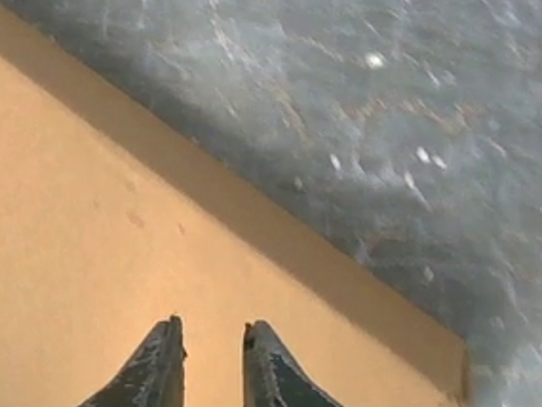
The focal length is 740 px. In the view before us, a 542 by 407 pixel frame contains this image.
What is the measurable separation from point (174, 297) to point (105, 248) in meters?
0.027

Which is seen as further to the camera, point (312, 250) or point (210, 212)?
point (312, 250)

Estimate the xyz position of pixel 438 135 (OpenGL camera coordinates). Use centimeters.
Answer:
(5.9, 2.3, -26.8)

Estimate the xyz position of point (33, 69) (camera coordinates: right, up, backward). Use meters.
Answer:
(-0.079, 0.044, -0.245)

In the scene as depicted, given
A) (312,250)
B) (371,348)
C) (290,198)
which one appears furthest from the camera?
(290,198)

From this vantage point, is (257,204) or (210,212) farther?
(257,204)

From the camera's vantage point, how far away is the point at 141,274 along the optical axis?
0.764ft

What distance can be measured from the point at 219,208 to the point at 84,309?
0.182 ft

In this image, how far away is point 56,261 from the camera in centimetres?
23.9

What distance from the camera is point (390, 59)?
0.269 m

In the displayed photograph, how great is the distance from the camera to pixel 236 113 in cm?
28.4

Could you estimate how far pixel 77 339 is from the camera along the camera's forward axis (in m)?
0.241

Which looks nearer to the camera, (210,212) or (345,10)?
(210,212)

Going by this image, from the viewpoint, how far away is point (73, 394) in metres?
0.243

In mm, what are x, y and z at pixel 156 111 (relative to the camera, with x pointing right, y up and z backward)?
(-45, 36, -291)

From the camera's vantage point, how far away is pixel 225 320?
0.228 meters

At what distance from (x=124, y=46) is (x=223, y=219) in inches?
3.90

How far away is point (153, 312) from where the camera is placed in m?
0.233

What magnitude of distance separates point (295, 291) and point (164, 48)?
118mm

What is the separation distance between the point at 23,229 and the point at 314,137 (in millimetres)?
109

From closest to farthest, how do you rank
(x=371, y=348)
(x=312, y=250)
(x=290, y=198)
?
(x=371, y=348) → (x=312, y=250) → (x=290, y=198)

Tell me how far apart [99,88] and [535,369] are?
7.46 inches

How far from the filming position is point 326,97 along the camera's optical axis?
276 mm
